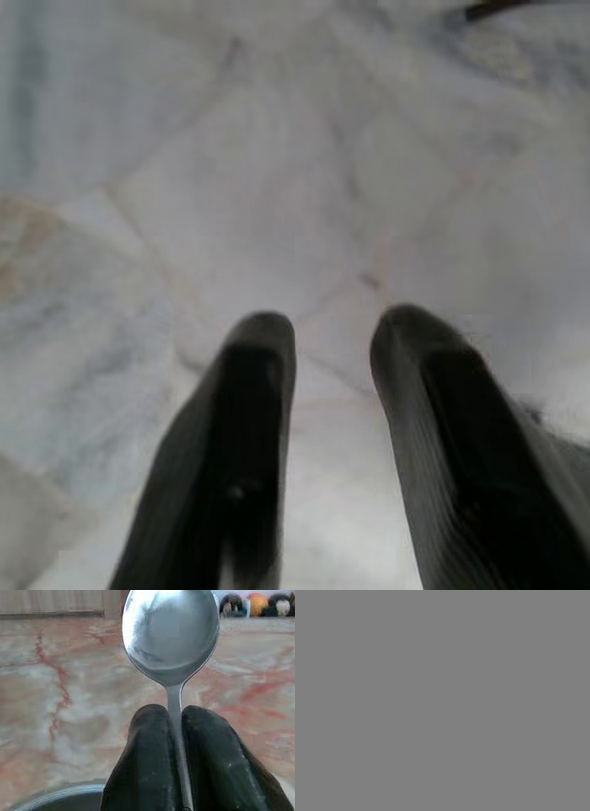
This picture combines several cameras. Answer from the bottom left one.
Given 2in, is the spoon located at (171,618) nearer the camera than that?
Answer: nope
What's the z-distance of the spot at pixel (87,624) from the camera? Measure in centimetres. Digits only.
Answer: 84.2
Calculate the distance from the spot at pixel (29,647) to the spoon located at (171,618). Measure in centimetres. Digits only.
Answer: 63.7
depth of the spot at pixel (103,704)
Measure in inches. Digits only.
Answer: 17.4
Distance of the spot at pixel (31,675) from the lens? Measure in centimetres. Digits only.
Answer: 55.1
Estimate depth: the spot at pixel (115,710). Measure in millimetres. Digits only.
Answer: 425
